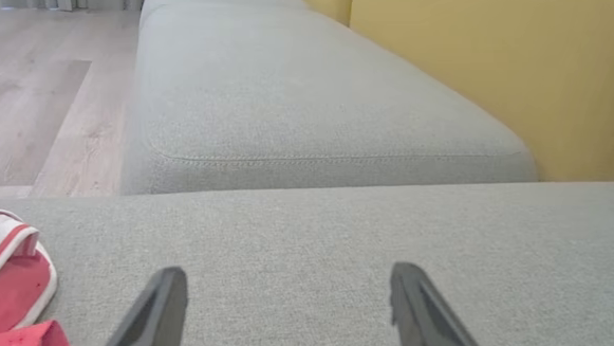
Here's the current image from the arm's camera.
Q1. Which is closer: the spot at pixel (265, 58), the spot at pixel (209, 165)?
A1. the spot at pixel (209, 165)

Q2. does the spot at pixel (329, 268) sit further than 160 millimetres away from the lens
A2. yes

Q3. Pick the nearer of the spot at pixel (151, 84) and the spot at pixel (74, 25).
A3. the spot at pixel (151, 84)

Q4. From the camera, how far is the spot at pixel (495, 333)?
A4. 292 millimetres

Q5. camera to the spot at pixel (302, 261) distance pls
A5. 346 millimetres

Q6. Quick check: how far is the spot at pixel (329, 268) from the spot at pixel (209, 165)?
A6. 312 millimetres

